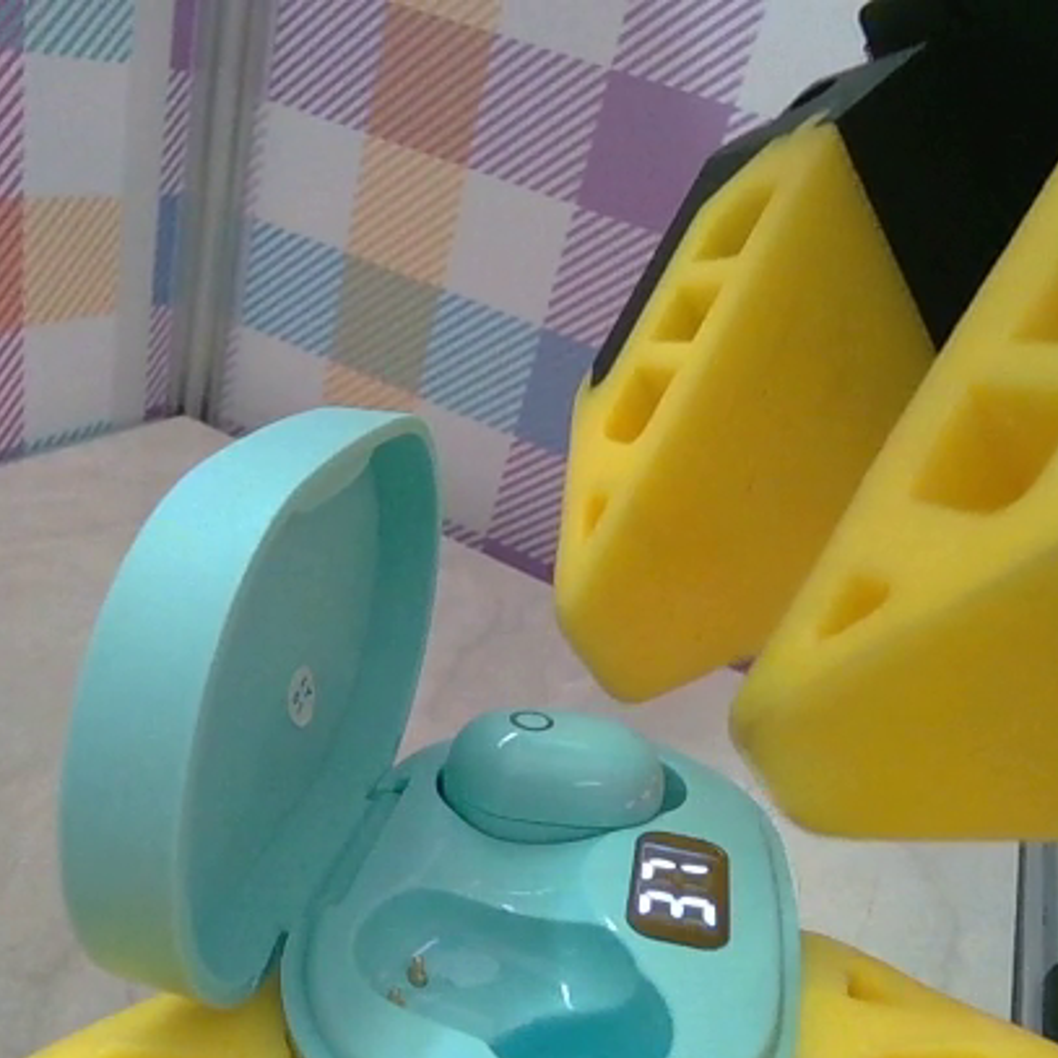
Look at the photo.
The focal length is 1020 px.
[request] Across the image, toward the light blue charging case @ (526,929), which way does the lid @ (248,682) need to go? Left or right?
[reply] right
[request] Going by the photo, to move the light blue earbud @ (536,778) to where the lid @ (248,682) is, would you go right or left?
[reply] left
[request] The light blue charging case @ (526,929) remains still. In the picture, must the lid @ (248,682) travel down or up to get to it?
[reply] down
